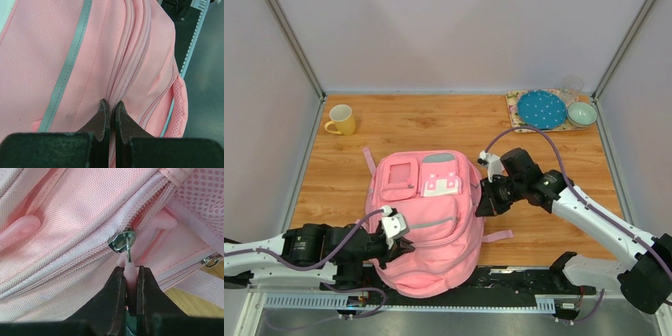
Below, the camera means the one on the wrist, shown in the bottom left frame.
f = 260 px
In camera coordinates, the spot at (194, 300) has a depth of twenty-eight centimetres.
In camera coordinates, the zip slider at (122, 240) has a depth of twelve centimetres.
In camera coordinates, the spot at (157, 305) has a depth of nine centimetres.
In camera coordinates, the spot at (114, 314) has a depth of eight centimetres.
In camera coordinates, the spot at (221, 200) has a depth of thirteen centimetres.
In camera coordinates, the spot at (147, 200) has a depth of eleven centimetres.
